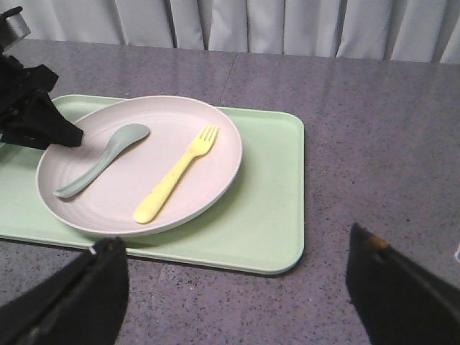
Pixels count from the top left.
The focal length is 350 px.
How far forward until the jaws are level with the tray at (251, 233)?
Estimated 209 millimetres.
How far must you still advance to be level with the grey-green spoon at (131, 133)?
363 millimetres from the fingertips.
Is the tray located on the left relative to the gripper in this image?
no
sideways move needed to align with the grey-green spoon?
Best guess: 135 millimetres to the left.
